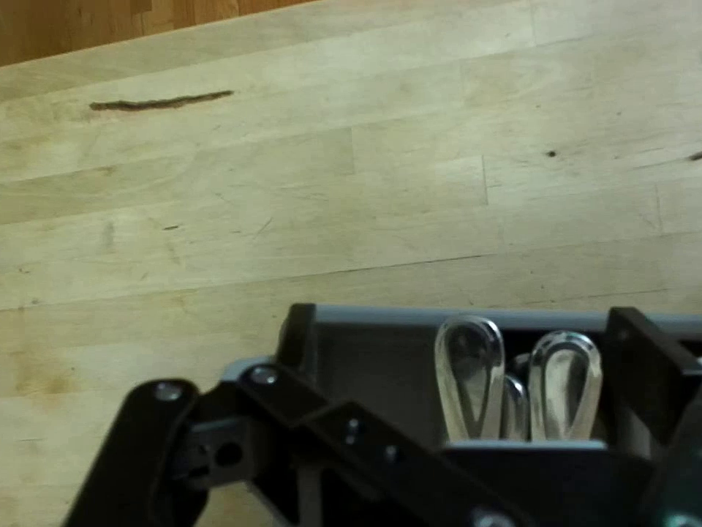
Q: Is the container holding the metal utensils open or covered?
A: Open
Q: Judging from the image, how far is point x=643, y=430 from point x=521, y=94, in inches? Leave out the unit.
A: 5.9
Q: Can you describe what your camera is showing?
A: A black gripper is over a grey tray holding shiny metal utensils, on a light wooden surface.
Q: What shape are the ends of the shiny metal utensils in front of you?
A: Rounded, like teardrops
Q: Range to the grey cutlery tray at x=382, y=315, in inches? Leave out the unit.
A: 8.1
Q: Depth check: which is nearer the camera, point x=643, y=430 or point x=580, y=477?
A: point x=580, y=477
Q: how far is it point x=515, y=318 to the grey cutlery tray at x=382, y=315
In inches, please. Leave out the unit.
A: 1.9
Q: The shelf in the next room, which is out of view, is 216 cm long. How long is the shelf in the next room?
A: The shelf in the next room is 216 cm long.
